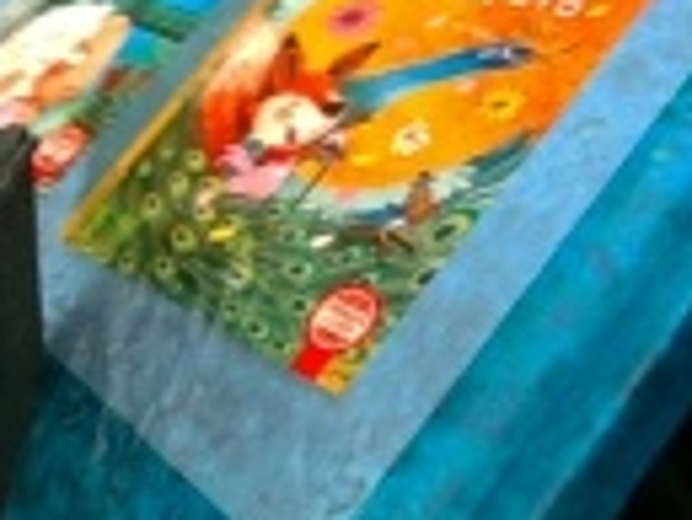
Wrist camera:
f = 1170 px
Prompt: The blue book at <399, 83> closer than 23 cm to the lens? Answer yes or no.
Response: yes

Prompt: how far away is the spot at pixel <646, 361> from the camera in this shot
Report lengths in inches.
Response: 3.1 in

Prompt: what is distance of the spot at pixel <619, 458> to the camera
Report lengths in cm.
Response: 7.8 cm

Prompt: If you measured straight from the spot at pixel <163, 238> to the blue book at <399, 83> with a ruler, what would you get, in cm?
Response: 2.5 cm

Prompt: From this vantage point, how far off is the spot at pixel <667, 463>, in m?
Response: 0.100 m

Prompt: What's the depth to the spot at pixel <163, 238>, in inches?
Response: 4.1 in

